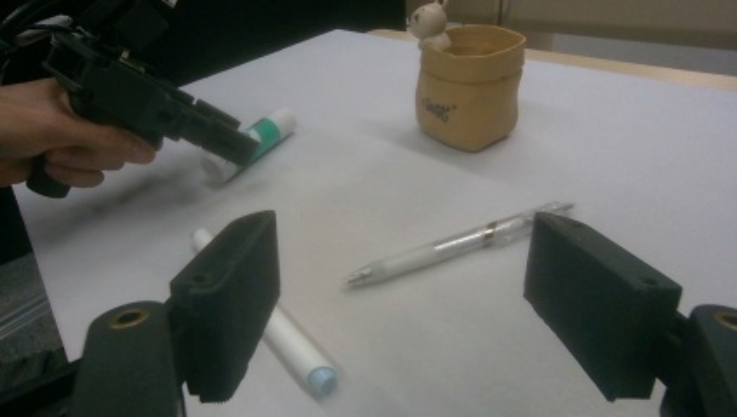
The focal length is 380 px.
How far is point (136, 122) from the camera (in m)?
0.239
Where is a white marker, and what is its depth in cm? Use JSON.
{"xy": [299, 357], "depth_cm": 17.5}
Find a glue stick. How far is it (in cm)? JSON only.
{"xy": [272, 127], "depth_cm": 34.0}
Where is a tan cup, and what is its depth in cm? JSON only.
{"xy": [470, 73], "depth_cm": 26.3}
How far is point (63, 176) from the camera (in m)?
0.265
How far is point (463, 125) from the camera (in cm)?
29.0
